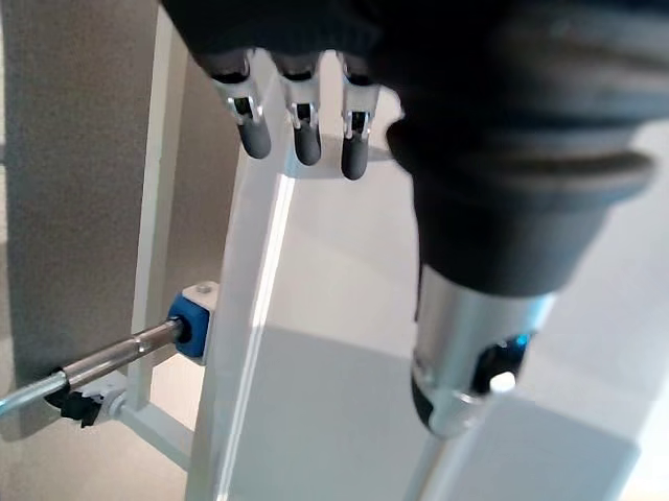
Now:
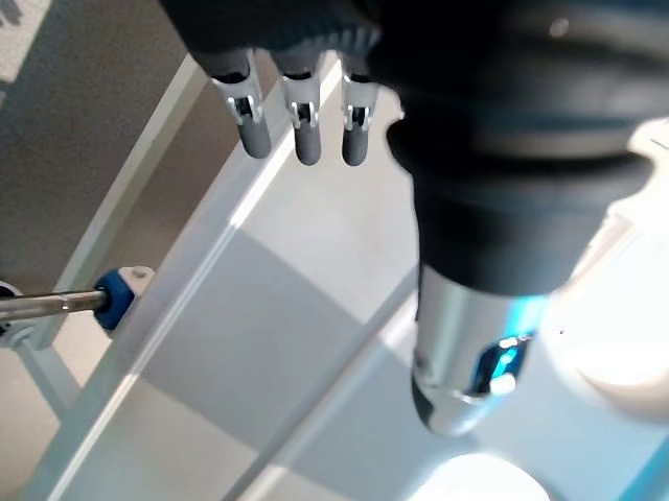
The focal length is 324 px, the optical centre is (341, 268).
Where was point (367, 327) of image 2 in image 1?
hidden
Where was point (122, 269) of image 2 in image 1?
[186, 290]
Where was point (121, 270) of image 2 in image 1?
[185, 292]
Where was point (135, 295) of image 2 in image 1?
[210, 311]
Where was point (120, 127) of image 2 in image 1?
[124, 170]
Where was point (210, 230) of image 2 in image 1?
[260, 194]
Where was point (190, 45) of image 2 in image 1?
on the gripper
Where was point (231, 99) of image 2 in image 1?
on the gripper
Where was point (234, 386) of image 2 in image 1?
[368, 354]
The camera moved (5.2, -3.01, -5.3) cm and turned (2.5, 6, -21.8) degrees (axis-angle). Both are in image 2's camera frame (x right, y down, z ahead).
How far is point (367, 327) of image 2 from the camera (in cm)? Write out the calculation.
Match in image 1: hidden, so can't triangulate
Depth by eye ≈ 20.2 cm
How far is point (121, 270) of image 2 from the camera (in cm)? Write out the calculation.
Match in image 1: (185, 292)
Lens distortion: small
Without the rotation = (185, 292) rotated by (-2.5, -6, 21.8) degrees = (141, 238)
Disparity in y = 238 − 270 = -32 px
Pixels from centre = 238 − 268 = -30 px
Depth = (focal length × move down − pixels from centre × move ahead) / disparity = (324 × (-3.01) − (-30) × (-5.3)) / (-32) = (-975.24 − 159) / (-32) = -1134.24 / (-32) = 35.4 cm
